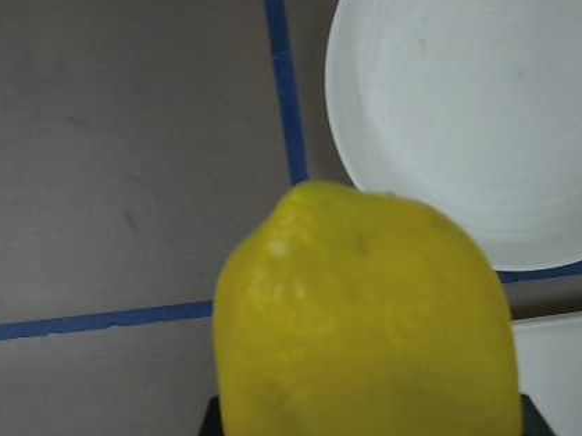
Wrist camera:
**Question:** Determine whether the surface at (300, 258) or the surface at (538, 99) is closer to the camera.
A) the surface at (538, 99)
B) the surface at (300, 258)
**Answer:** B

**Question:** Compute the depth of the surface at (497, 335) in camera coordinates.
A) 12.7 cm
B) 27.1 cm
**Answer:** A

**Question:** Find the distance between the surface at (303, 408) and the camera.
A) 24.4 cm
B) 12.0 cm
C) 2.9 cm
D) 5.9 cm
**Answer:** B

